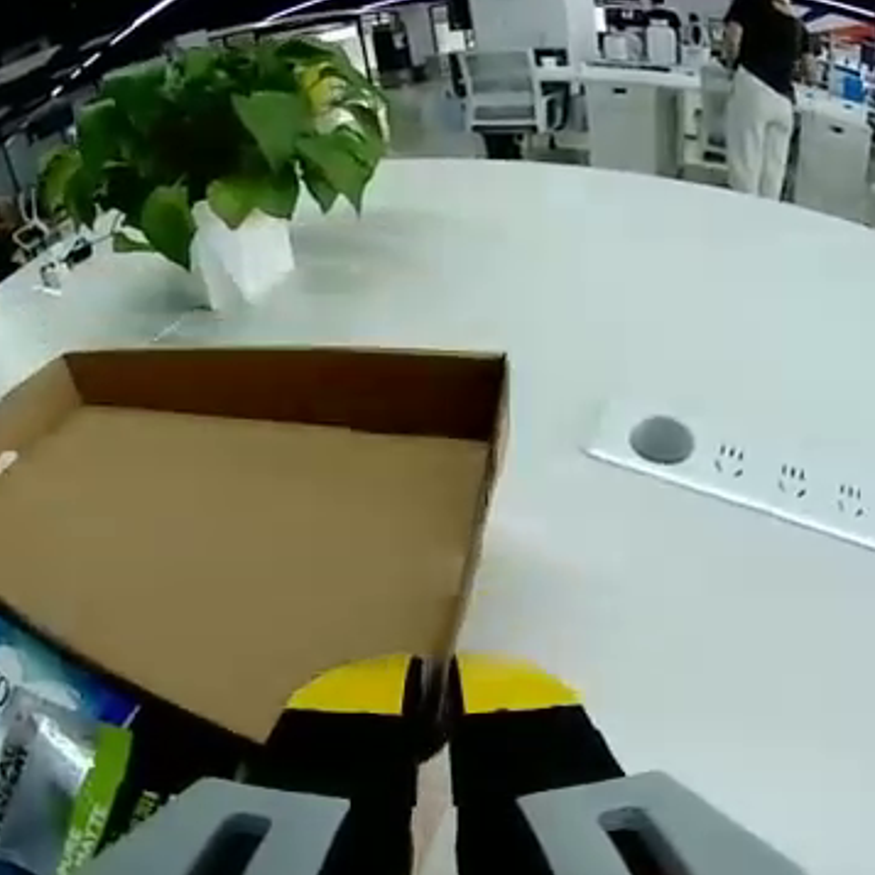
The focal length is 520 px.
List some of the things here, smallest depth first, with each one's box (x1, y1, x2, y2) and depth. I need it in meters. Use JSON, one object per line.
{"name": "green potted plant", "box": [42, 39, 385, 311], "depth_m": 0.374}
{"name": "white office chair", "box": [696, 61, 733, 164], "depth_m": 1.795}
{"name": "white cabinet", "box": [586, 81, 681, 176], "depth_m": 2.304}
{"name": "white office chair", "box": [461, 51, 564, 135], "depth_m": 2.502}
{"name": "white office chair", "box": [645, 25, 679, 66], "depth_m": 3.365}
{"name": "white office chair", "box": [12, 186, 51, 262], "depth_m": 3.736}
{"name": "white office chair", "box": [603, 32, 642, 61], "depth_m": 3.769}

